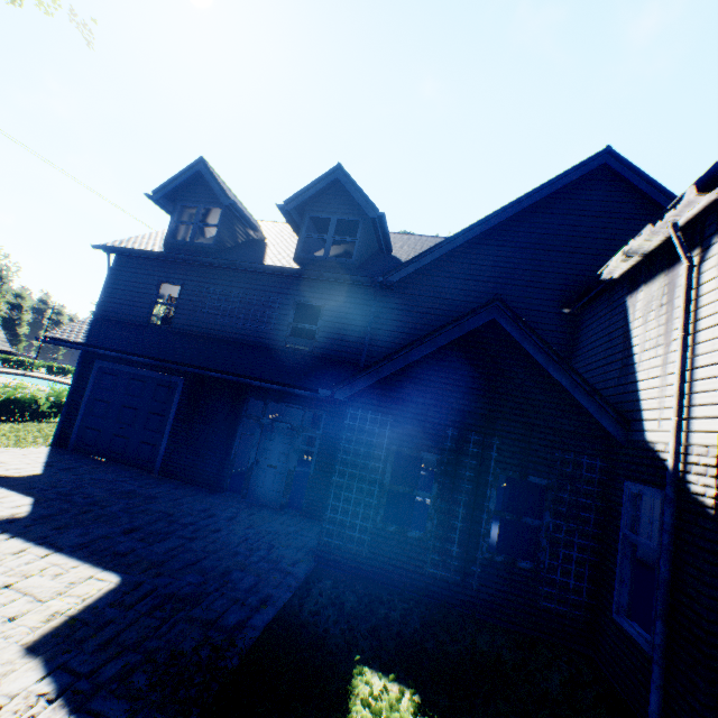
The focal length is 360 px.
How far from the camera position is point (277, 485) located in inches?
402

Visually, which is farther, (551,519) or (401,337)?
(401,337)

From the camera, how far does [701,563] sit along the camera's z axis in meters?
4.08

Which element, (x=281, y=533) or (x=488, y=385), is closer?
(x=488, y=385)

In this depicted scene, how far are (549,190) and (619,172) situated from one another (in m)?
1.78

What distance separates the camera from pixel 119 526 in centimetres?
690

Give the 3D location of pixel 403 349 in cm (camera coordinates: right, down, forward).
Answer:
(86, -19, 700)

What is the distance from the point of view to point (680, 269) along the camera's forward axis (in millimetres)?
5406

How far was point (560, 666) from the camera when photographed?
545cm

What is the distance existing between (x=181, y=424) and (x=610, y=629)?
1107cm

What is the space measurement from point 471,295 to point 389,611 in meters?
7.73

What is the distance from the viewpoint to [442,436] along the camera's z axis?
281 inches

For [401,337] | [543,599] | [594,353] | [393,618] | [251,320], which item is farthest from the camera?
[251,320]

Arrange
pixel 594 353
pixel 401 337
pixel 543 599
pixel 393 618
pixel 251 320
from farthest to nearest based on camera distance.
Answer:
1. pixel 251 320
2. pixel 401 337
3. pixel 594 353
4. pixel 543 599
5. pixel 393 618

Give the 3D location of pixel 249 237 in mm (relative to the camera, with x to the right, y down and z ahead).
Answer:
(-4294, -4779, 14094)

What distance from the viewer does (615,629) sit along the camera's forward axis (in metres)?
5.46

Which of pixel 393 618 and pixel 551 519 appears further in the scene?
pixel 551 519

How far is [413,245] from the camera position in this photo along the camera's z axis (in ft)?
47.3

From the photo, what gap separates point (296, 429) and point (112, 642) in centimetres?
635

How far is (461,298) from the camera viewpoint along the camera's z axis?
10.1 meters

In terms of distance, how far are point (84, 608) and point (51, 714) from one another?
1467 mm

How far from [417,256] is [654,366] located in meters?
6.12

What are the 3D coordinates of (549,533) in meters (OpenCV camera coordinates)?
(3.42, 3.13, 6.45)
